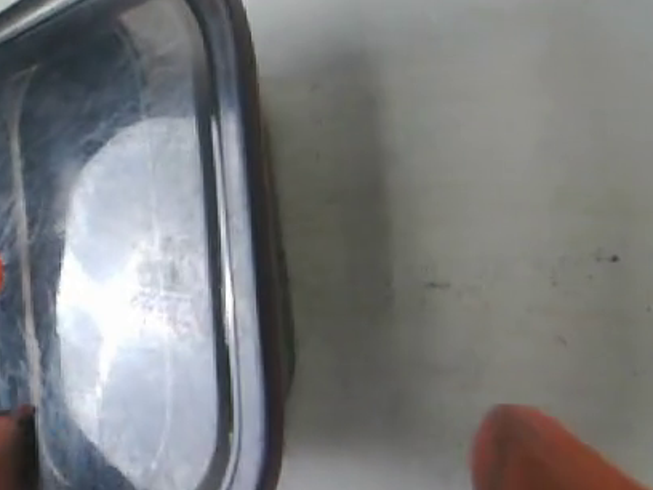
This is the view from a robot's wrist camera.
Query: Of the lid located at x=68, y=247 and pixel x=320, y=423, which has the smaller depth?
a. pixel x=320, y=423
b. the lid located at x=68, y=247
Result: b. the lid located at x=68, y=247
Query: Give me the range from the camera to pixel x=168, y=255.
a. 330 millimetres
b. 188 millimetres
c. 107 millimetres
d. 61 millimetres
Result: b. 188 millimetres
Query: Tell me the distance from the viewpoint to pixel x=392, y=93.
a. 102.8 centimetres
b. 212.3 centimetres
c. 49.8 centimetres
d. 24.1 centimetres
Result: d. 24.1 centimetres
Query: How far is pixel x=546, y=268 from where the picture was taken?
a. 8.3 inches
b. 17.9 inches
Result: a. 8.3 inches
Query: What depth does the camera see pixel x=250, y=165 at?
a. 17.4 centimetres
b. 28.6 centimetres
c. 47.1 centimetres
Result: a. 17.4 centimetres
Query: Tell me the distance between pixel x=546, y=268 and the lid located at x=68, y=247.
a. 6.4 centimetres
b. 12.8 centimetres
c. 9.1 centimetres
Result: b. 12.8 centimetres
